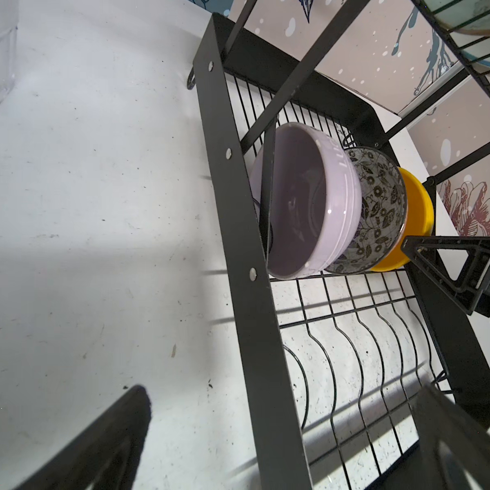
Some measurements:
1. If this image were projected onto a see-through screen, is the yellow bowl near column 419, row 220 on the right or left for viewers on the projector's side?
Right
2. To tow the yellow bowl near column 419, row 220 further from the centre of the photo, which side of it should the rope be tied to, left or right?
Right
